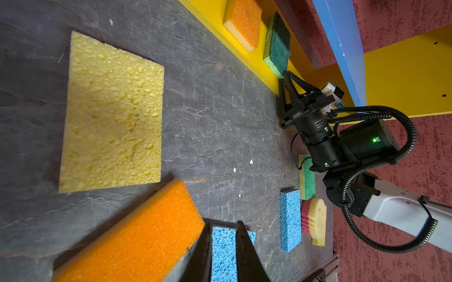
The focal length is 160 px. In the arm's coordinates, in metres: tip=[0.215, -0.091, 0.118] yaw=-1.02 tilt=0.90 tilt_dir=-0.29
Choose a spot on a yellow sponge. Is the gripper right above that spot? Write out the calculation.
Yellow sponge: pixel (112, 143)
Spot straight below the gripper: (157, 199)
Gap right in the image ≈ -0.042 m
Gap up in the image ≈ 0.053 m
Image right, in the arm's axes = (cos(yaw), sin(yaw)) = (cos(-1.02), sin(-1.02)) = (0.523, -0.852)
Image up, in the arm's axes = (-sin(yaw), cos(yaw)) = (0.852, 0.523)
Move = gap right * image right + gap up * image up = -0.042 * (0.523, -0.852) + 0.053 * (0.852, 0.523) = (0.023, 0.064) m
Goal = tip + move = (0.215, -0.091) + (0.023, 0.064) = (0.238, -0.027) m
Length of the move = sqrt(0.023^2 + 0.064^2) = 0.068 m
Lined up (within 0.02 m)? 0.068 >= 0.02, so no
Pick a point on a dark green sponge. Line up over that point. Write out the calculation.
Dark green sponge: pixel (276, 53)
Spot straight below the gripper: (157, 199)
Gap right in the image ≈ 0.232 m
Gap up in the image ≈ 0.241 m
Image right, in the arm's axes = (cos(yaw), sin(yaw)) = (cos(-1.02), sin(-1.02)) = (0.523, -0.852)
Image up, in the arm's axes = (-sin(yaw), cos(yaw)) = (0.852, 0.523)
Move = gap right * image right + gap up * image up = 0.232 * (0.523, -0.852) + 0.241 * (0.852, 0.523) = (0.327, -0.072) m
Goal = tip + move = (0.215, -0.091) + (0.327, -0.072) = (0.542, -0.163) m
Length of the move = sqrt(0.327^2 + (-0.072)^2) = 0.335 m
Already lined up (within 0.02 m)? 0.335 >= 0.02, so no
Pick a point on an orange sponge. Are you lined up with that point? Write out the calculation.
Orange sponge: pixel (244, 11)
Spot straight below the gripper: (157, 199)
Gap right in the image ≈ 0.123 m
Gap up in the image ≈ 0.261 m
Image right, in the arm's axes = (cos(yaw), sin(yaw)) = (cos(-1.02), sin(-1.02)) = (0.523, -0.852)
Image up, in the arm's axes = (-sin(yaw), cos(yaw)) = (0.852, 0.523)
Move = gap right * image right + gap up * image up = 0.123 * (0.523, -0.852) + 0.261 * (0.852, 0.523) = (0.287, 0.032) m
Goal = tip + move = (0.215, -0.091) + (0.287, 0.032) = (0.502, -0.059) m
Length of the move = sqrt(0.287^2 + 0.032^2) = 0.289 m
Lined up (within 0.02 m)? 0.289 >= 0.02, so no
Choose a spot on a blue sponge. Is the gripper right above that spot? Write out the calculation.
Blue sponge: pixel (291, 212)
Spot straight below the gripper: (157, 199)
Gap right in the image ≈ 0.311 m
Gap up in the image ≈ -0.082 m
Image right, in the arm's axes = (cos(yaw), sin(yaw)) = (cos(-1.02), sin(-1.02)) = (0.523, -0.852)
Image up, in the arm's axes = (-sin(yaw), cos(yaw)) = (0.852, 0.523)
Move = gap right * image right + gap up * image up = 0.311 * (0.523, -0.852) + (-0.082) * (0.852, 0.523) = (0.093, -0.308) m
Goal = tip + move = (0.215, -0.091) + (0.093, -0.308) = (0.308, -0.399) m
Length of the move = sqrt(0.093^2 + (-0.308)^2) = 0.322 m
Lined up (within 0.02 m)? 0.322 >= 0.02, so no
